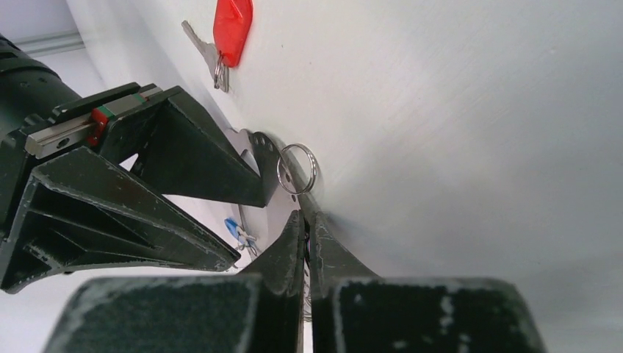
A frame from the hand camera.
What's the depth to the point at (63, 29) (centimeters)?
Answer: 72.6 cm
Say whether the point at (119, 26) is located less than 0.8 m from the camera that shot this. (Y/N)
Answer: Y
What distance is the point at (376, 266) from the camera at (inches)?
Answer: 5.3 in
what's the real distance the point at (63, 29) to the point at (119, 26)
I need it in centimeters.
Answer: 55.6 cm
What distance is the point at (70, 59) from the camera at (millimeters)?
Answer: 740 mm
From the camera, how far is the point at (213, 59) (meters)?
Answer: 0.176 m
